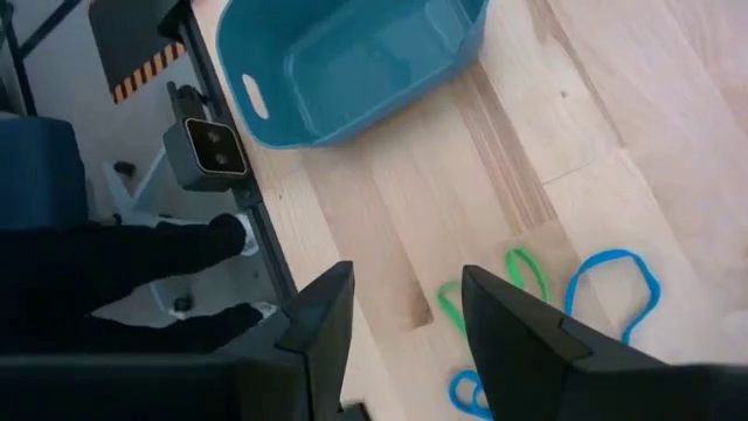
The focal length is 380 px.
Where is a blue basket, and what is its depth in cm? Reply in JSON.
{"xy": [336, 60], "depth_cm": 26.8}
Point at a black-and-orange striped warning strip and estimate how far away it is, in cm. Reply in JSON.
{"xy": [165, 57], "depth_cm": 148.0}
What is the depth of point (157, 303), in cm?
148.3
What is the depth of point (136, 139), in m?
1.55
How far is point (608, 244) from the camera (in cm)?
20.8
